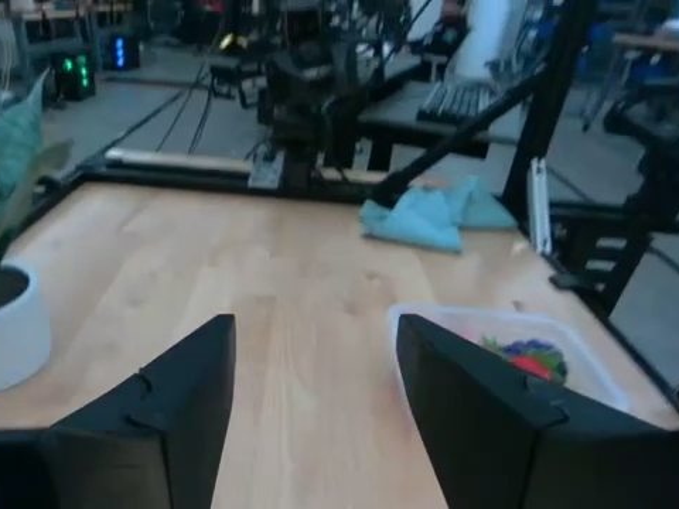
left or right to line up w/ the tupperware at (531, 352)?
Right

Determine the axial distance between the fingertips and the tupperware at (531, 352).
232 millimeters

